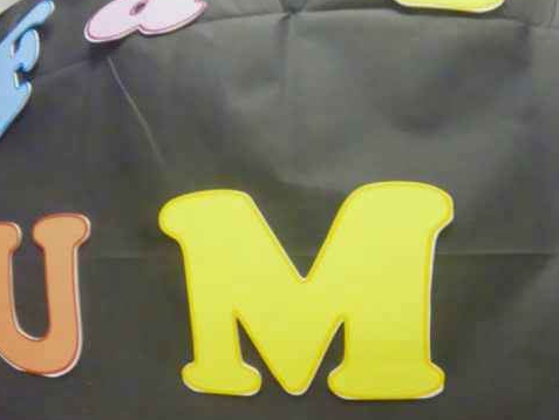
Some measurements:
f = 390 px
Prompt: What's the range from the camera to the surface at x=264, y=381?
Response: The depth is 414mm.

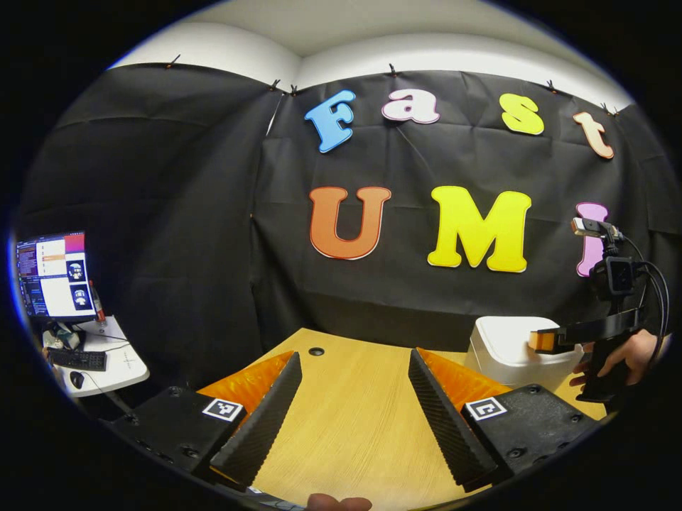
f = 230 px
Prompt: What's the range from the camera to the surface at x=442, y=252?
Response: The depth is 710mm.

